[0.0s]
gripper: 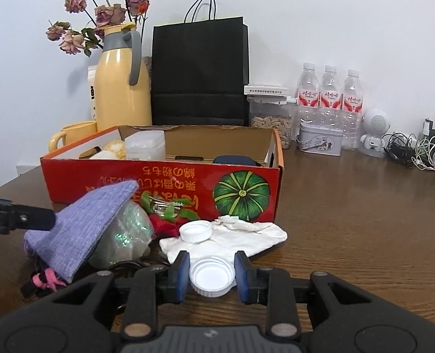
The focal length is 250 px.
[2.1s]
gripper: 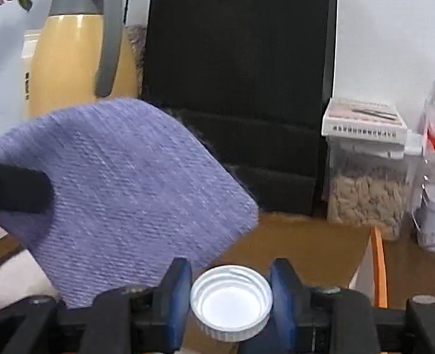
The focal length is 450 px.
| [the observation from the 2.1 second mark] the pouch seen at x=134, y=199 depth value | 19.4cm |
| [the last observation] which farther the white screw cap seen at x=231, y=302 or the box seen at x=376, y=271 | the box |
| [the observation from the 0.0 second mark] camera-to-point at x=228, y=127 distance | 46.6cm |
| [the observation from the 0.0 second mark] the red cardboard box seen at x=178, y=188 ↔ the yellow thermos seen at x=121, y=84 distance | 36.8cm |
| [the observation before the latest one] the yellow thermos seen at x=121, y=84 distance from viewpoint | 50.6cm |
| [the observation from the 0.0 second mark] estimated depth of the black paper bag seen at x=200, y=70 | 60.1cm |
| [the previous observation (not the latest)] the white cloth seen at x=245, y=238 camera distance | 22.2cm |
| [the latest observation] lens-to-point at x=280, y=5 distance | 51.7cm |
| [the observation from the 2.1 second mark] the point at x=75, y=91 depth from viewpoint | 48.2cm |
